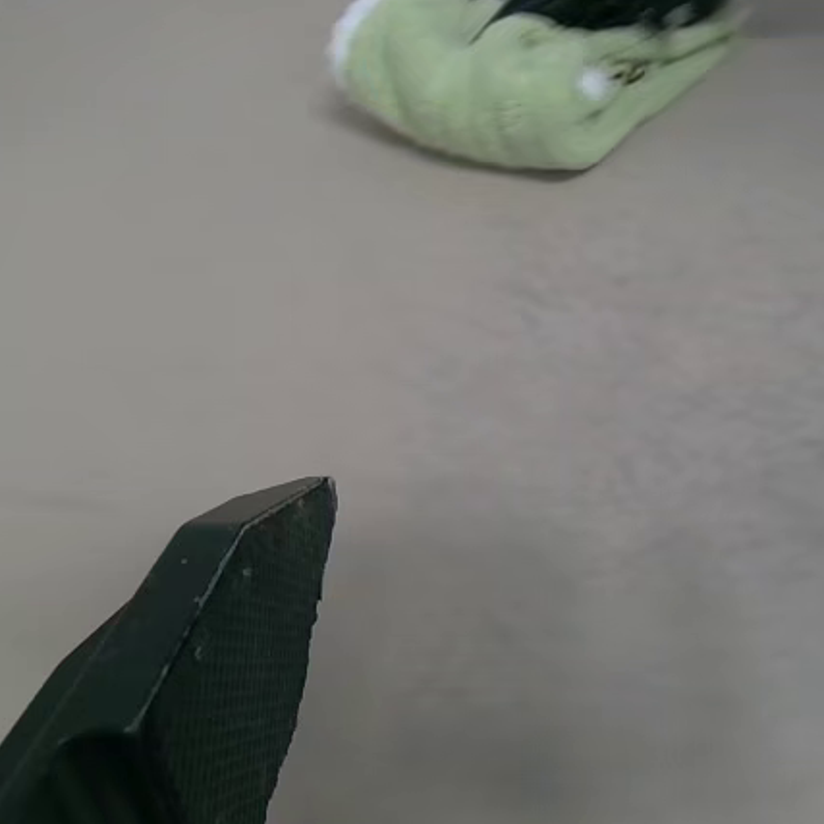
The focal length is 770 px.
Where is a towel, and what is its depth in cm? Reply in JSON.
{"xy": [500, 82], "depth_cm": 26.3}
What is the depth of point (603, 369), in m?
0.212
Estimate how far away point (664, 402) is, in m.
0.203
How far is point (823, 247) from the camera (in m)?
0.240
